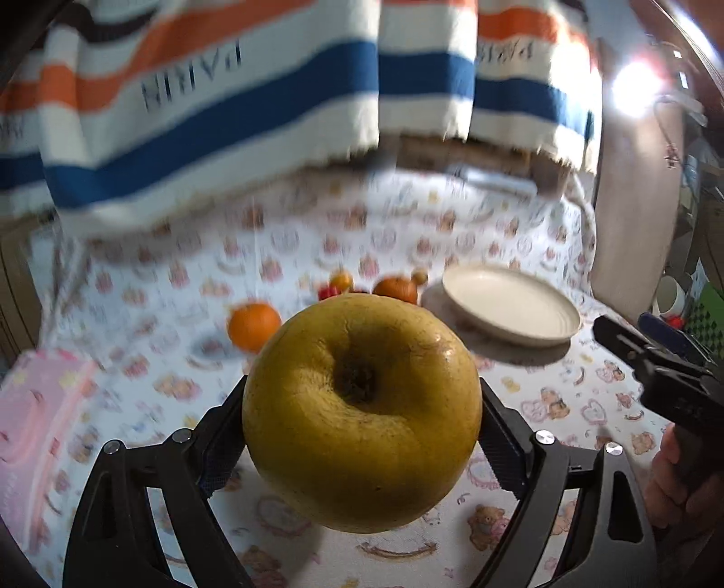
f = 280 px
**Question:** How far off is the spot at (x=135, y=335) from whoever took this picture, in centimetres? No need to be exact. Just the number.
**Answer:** 24

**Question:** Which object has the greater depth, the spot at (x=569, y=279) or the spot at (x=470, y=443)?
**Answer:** spot at (x=569, y=279)

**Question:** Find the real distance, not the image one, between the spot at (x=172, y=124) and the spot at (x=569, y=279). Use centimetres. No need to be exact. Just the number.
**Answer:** 71

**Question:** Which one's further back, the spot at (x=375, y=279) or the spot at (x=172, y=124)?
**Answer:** spot at (x=375, y=279)

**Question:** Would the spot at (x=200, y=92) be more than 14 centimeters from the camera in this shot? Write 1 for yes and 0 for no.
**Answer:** 1

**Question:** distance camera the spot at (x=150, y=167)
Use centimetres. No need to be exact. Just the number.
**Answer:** 21

